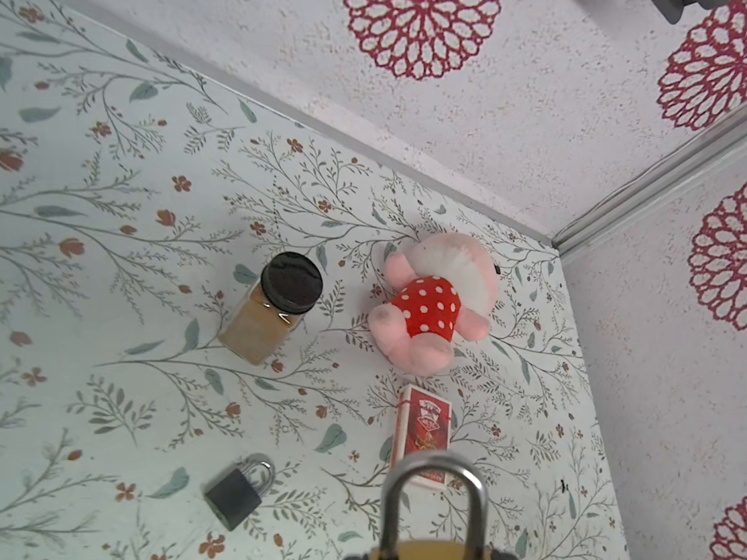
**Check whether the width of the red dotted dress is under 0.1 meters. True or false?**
true

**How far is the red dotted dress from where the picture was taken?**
0.468 meters

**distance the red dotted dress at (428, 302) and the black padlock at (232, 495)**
0.241 meters

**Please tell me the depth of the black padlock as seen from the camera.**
0.336 meters

